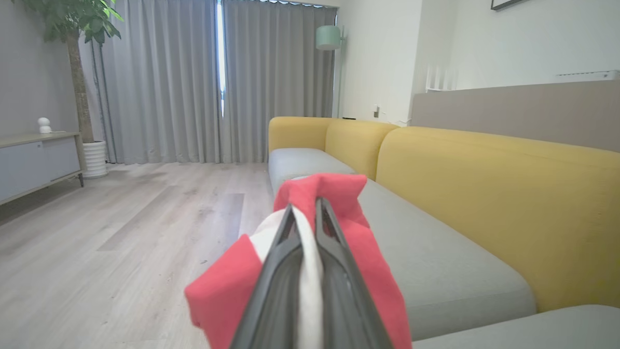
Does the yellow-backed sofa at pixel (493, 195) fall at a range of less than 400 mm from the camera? No
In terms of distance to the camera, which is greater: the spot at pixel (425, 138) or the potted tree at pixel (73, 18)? Of the pair the spot at pixel (425, 138) and the potted tree at pixel (73, 18), the one farther out is the potted tree at pixel (73, 18).
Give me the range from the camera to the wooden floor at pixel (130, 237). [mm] The range from the camera to the wooden floor at pixel (130, 237) is 1414 mm.
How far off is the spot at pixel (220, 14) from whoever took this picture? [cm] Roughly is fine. From where the picture was taken, the spot at pixel (220, 14) is about 305 cm away.
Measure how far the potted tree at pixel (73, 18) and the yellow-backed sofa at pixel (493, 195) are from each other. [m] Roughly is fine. Measured point to point, the potted tree at pixel (73, 18) and the yellow-backed sofa at pixel (493, 195) are 3.42 m apart.
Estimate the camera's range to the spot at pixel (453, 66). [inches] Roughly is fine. The distance between the lens and the spot at pixel (453, 66) is 69 in.
